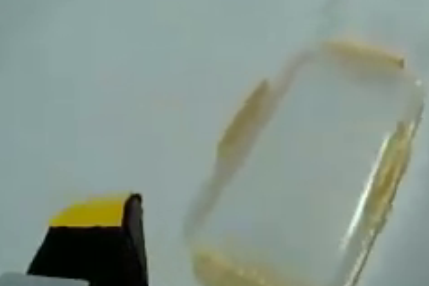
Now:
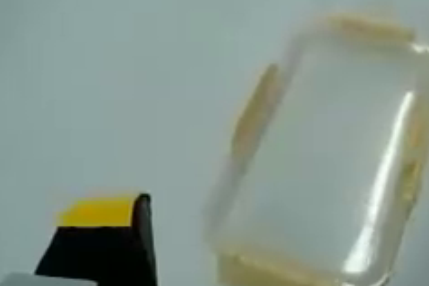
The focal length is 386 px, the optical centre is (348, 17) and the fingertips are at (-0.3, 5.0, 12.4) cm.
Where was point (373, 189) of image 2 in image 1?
[350, 205]
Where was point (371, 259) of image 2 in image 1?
[338, 269]
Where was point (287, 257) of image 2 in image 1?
[260, 262]
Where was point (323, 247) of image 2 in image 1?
[294, 255]
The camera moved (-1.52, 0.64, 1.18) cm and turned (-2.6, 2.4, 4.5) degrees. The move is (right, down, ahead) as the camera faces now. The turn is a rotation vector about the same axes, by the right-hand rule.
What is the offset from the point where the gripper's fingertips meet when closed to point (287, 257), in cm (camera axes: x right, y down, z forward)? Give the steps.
Same point in image 1: (260, 262)
Lens distortion: too large to triangulate
Depth by eye: about 17.8 cm
Right of the camera: about -3.3 cm
Down from the camera: about 13.0 cm
From the fingertips = (right, down, depth) - fingertips = (-3.3, 13.0, 17.8) - (-0.3, 5.0, 12.4) = (-3.0, 8.0, 5.4) cm
Is that point where the fingertips would close? no
